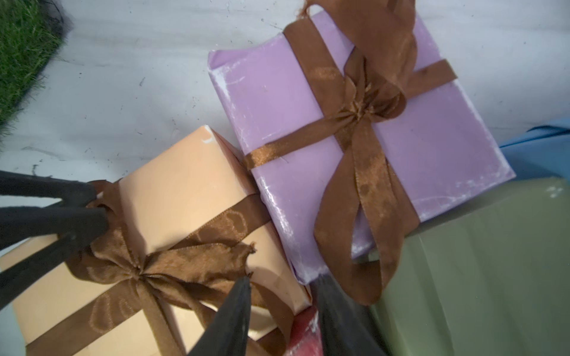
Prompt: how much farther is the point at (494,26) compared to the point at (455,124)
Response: 8.6 cm.

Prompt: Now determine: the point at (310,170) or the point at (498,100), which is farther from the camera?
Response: The point at (498,100).

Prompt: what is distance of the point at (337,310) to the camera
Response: 7.1 cm.

